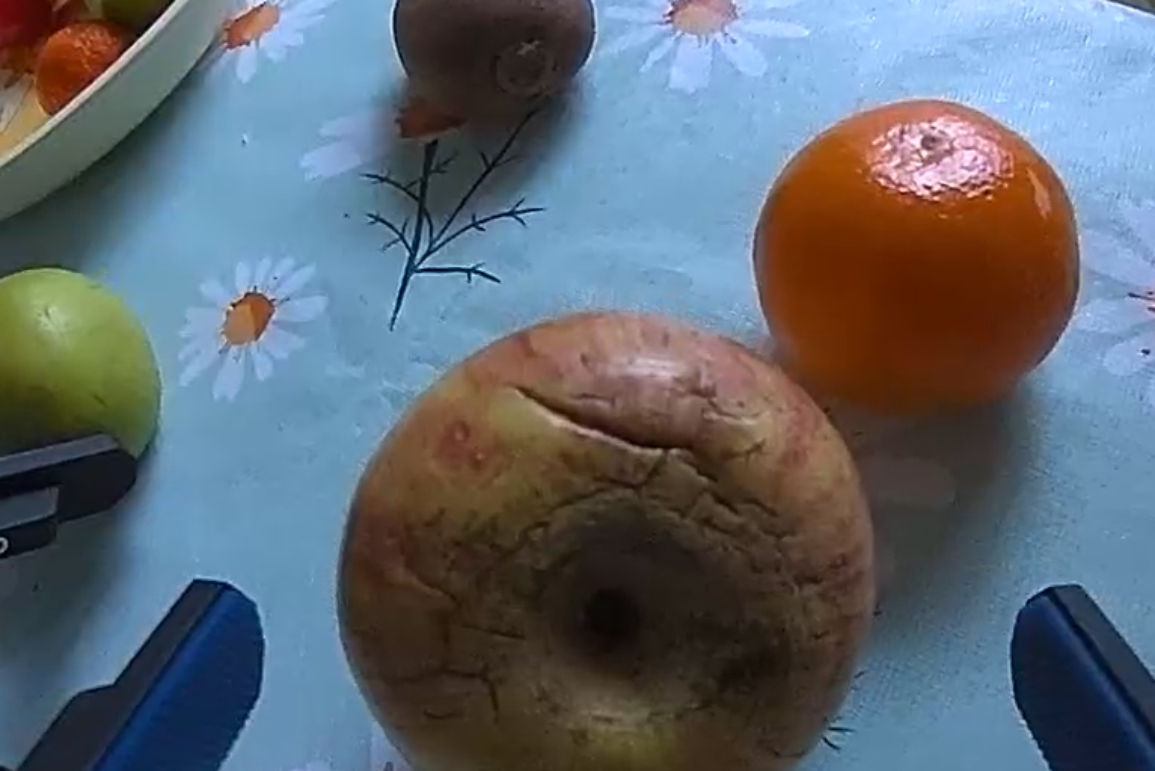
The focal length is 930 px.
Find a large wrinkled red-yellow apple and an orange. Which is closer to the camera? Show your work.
Large wrinkled red-yellow apple: pixel (606, 549), depth ≈ 9.9 cm
Orange: pixel (916, 243), depth ≈ 13.9 cm
Compare the depths: 9.9 < 13.9
Closer: large wrinkled red-yellow apple
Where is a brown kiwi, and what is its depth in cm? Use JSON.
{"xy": [489, 12], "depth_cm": 20.4}
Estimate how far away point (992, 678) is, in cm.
13.9
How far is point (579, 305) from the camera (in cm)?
19.4
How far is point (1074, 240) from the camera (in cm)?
14.2
